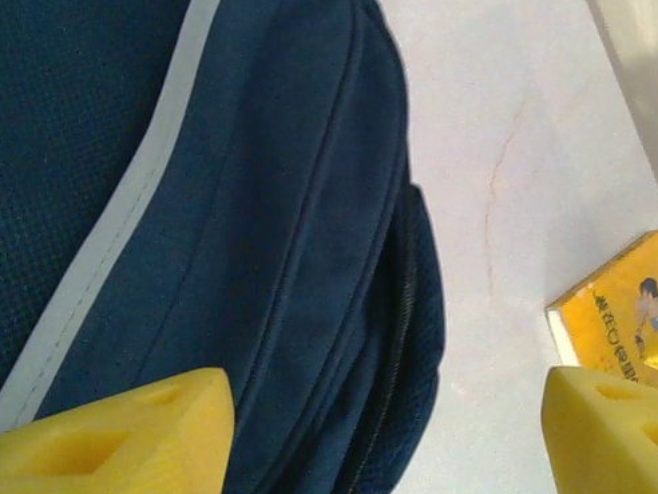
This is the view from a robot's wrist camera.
Give me the range from the camera to the bag at (220, 146). Answer: The bag at (220, 146) sits about 18.5 cm away.
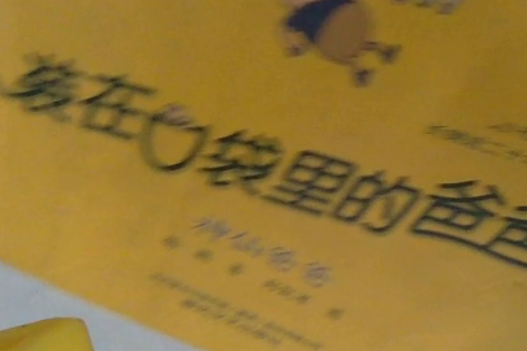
Give me the range from the camera to the book cover at (318, 112). Answer: The book cover at (318, 112) sits about 10.0 cm away.
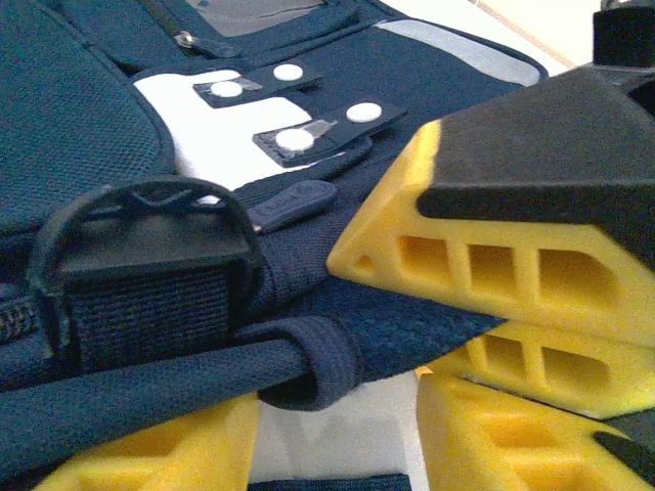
Give me the range from the camera to the rolled navy strap at (184, 383). Answer: The rolled navy strap at (184, 383) sits about 6.3 cm away.
